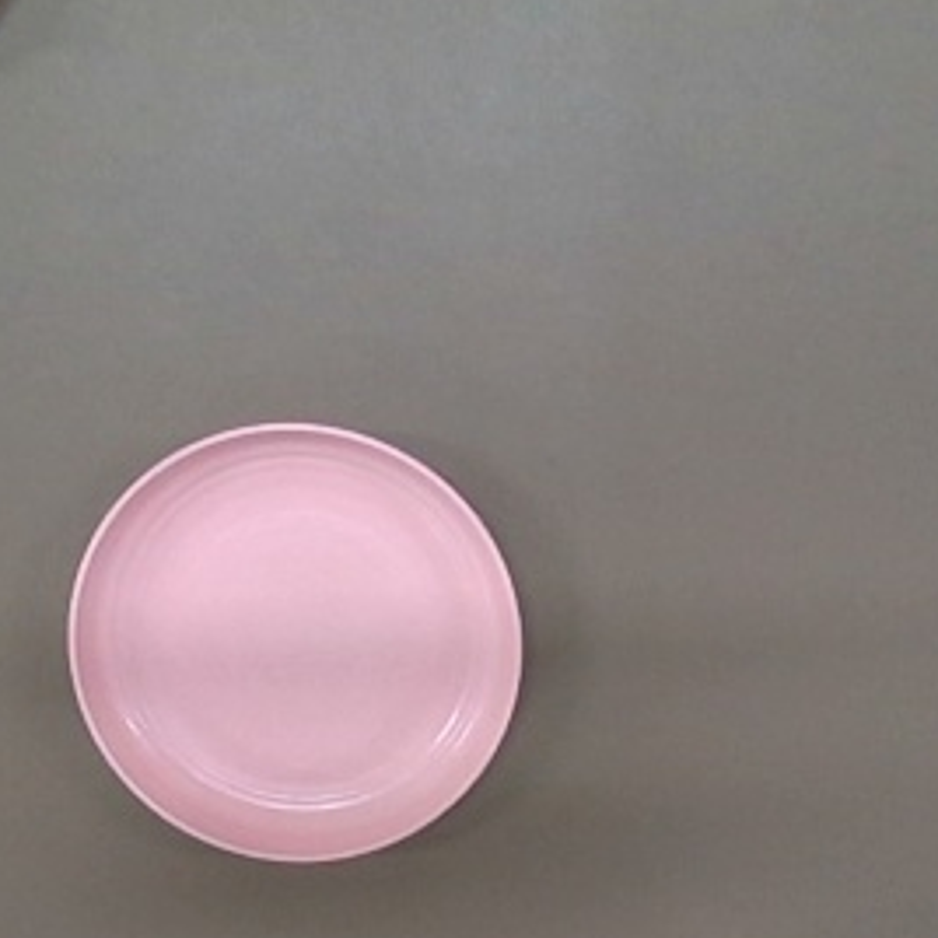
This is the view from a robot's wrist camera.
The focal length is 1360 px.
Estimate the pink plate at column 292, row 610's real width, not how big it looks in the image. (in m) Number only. 0.195
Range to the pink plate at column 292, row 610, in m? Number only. 0.609
